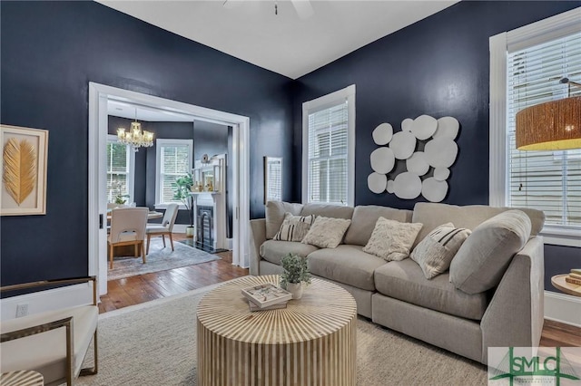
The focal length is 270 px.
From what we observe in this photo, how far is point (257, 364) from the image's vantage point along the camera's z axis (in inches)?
46.9

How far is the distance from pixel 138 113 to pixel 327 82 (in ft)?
16.7

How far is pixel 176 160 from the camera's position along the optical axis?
25.6 feet

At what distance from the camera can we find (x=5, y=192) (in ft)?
7.87

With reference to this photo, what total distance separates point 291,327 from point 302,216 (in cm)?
250

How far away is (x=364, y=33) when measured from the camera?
3.54m

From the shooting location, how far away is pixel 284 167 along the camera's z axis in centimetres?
480

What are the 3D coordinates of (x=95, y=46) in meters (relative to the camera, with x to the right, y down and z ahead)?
(-2.06, -1.55, 2.90)

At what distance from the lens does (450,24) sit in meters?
3.00

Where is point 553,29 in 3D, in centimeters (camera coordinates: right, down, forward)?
(230, -143, 240)

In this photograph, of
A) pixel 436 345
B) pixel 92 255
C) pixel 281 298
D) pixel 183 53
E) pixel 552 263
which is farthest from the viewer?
pixel 183 53

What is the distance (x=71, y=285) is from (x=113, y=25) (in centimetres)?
280

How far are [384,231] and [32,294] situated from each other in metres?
3.38

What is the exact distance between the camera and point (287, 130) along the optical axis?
4840 millimetres

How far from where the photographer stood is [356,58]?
12.9 ft

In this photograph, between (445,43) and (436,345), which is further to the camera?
(445,43)

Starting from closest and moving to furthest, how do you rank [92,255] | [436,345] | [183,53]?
[436,345]
[92,255]
[183,53]

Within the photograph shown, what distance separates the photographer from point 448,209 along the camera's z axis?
2662 mm

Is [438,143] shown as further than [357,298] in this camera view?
Yes

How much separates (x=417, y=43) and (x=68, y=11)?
149 inches

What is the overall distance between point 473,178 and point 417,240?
0.91 meters

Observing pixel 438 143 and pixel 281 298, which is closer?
pixel 281 298

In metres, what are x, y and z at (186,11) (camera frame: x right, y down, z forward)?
(-1.17, -2.04, 3.08)
